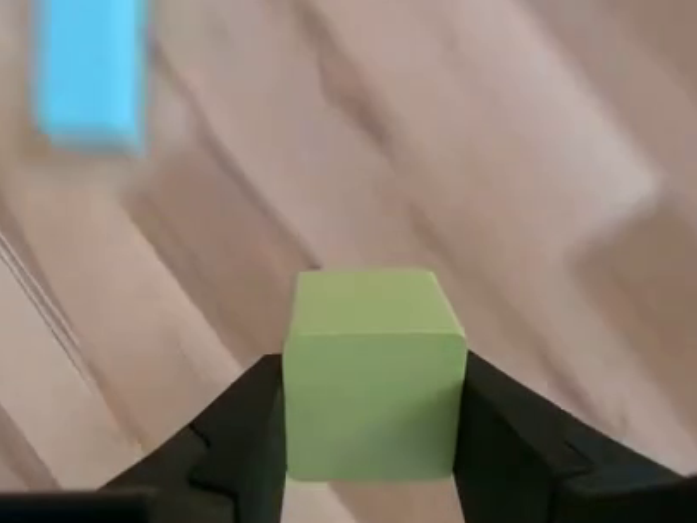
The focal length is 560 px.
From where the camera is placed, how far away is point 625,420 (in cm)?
16.6

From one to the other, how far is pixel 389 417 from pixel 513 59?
4.50 inches

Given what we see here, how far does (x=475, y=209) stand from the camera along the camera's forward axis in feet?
0.55

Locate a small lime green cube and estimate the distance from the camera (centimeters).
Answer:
(372,374), 9.1 centimeters

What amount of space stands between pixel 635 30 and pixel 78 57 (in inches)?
6.24

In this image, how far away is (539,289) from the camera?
16.6 centimetres

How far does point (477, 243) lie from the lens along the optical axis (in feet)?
0.55

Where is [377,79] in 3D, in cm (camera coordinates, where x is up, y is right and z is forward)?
(5.3, 0.8, 16.7)

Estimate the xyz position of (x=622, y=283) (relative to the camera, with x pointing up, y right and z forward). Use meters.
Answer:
(-0.006, 0.077, 0.163)

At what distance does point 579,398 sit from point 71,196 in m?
0.17

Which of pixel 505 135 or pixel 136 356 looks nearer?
pixel 505 135

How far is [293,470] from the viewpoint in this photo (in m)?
0.10

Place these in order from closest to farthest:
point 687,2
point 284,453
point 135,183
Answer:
point 284,453
point 687,2
point 135,183

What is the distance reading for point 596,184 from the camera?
0.16 metres

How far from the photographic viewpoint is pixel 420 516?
17.8 centimetres

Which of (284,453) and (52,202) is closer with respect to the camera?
(284,453)

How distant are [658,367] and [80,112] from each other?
186mm

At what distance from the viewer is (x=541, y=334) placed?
0.17 metres
